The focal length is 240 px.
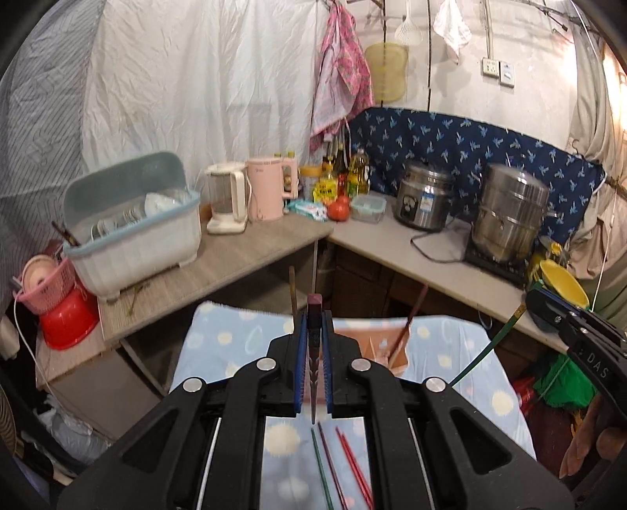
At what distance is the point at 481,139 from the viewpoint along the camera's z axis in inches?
32.32

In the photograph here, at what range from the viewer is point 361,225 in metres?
0.97

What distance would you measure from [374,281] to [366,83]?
1057mm

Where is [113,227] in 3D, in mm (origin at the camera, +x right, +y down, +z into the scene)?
(-597, -81, 534)

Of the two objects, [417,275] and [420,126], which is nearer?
[417,275]

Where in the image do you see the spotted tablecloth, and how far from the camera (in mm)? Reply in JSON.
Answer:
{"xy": [220, 345], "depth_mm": 463}

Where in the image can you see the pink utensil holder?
[358,335]

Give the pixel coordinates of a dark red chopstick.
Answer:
[313,376]

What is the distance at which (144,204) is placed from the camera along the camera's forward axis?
23.14 inches

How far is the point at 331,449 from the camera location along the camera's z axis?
0.30 m

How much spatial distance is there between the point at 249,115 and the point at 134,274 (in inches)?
29.67

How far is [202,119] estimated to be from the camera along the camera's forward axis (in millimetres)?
697

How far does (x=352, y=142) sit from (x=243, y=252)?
39.45 inches

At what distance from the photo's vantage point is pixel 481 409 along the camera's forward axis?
316mm

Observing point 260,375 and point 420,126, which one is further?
point 420,126

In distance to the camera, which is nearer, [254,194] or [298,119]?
[254,194]

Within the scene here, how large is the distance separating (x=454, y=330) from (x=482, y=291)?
9.17 inches

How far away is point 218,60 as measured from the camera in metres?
0.59

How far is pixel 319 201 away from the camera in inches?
41.68

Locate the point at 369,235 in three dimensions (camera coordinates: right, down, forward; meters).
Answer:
(0.211, -0.072, 0.896)
